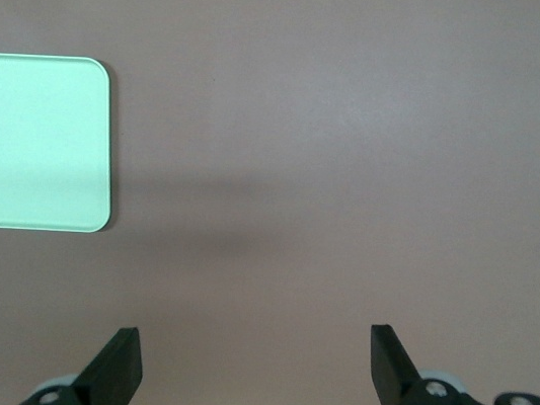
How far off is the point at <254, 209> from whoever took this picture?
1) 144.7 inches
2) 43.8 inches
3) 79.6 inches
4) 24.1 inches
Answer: 4
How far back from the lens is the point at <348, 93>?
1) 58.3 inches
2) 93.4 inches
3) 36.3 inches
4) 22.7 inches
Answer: 4
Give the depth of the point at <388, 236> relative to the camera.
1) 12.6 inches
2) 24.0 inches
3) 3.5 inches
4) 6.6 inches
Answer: 2
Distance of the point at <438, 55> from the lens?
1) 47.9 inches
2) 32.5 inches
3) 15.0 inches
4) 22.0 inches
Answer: 4
